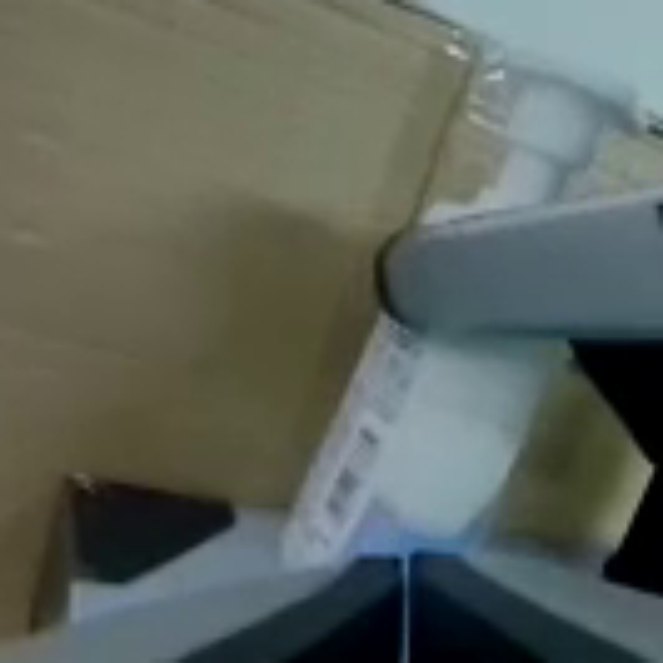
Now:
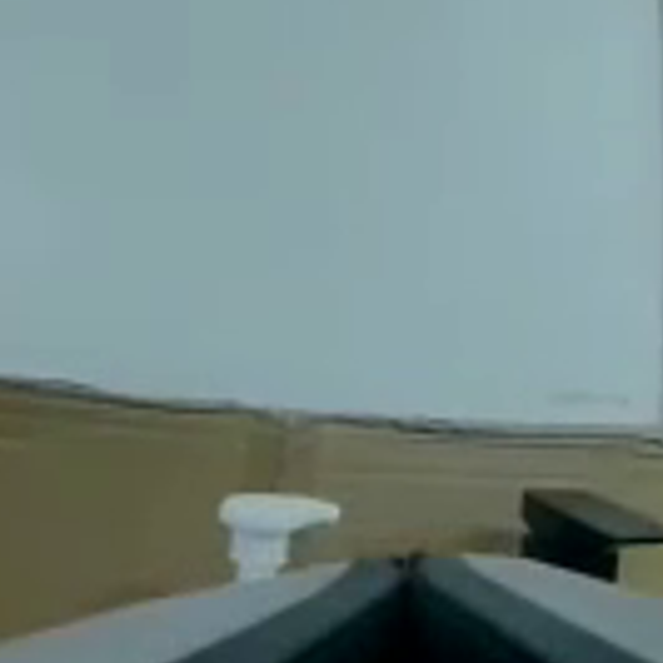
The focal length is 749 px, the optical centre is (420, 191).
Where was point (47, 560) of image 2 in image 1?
[74, 162]
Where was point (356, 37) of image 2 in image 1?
out of view
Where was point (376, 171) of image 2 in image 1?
out of view
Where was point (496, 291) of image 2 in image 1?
out of view
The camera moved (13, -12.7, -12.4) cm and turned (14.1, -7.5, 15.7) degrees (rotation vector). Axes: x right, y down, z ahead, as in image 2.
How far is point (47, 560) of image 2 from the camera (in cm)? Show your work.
Same point in image 1: (74, 162)
Lens distortion: too large to triangulate
Depth ≈ 36.3 cm
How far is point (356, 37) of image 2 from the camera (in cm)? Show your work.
Same point in image 1: out of view, so can't triangulate
Depth ≈ 50.5 cm
